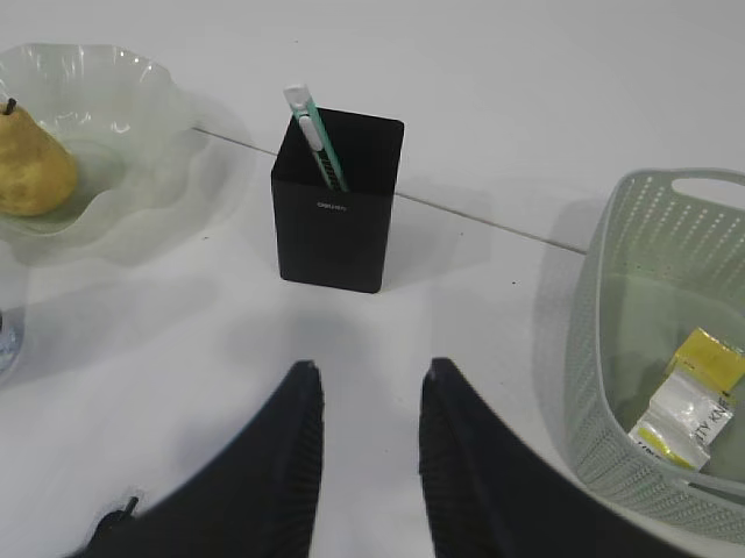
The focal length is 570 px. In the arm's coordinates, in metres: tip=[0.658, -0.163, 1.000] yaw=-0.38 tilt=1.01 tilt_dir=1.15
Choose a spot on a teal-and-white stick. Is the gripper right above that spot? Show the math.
Teal-and-white stick: at (317, 145)
Spot straight below the gripper: (340, 536)
Gap right in the image ≈ -0.019 m
Gap up in the image ≈ 0.235 m
Image right, in the arm's axes = (cos(yaw), sin(yaw)) = (cos(-0.38), sin(-0.38)) = (0.929, -0.371)
Image up, in the arm's axes = (-sin(yaw), cos(yaw)) = (0.371, 0.929)
Move = gap right × image right + gap up × image up = -0.019 × (0.929, -0.371) + 0.235 × (0.371, 0.929) = (0.070, 0.225) m
Goal = tip + move = (0.658, -0.163) + (0.070, 0.225) = (0.728, 0.062) m
Length of the move = √(0.070² + 0.225²) = 0.236 m
Lined up (within 0.02 m)? 0.236 ≥ 0.02, so no
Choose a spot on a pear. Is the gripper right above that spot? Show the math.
Pear: at (33, 164)
Spot straight below the gripper: (340, 536)
Gap right in the image ≈ -0.219 m
Gap up in the image ≈ 0.239 m
Image right, in the arm's axes = (cos(yaw), sin(yaw)) = (cos(-0.38), sin(-0.38)) = (0.929, -0.371)
Image up, in the arm's axes = (-sin(yaw), cos(yaw)) = (0.371, 0.929)
Move = gap right × image right + gap up × image up = -0.219 × (0.929, -0.371) + 0.239 × (0.371, 0.929) = (-0.115, 0.303) m
Goal = tip + move = (0.658, -0.163) + (-0.115, 0.303) = (0.543, 0.140) m
Length of the move = √((-0.115)² + 0.303²) = 0.324 m
Lined up (within 0.02 m)? 0.324 ≥ 0.02, so no
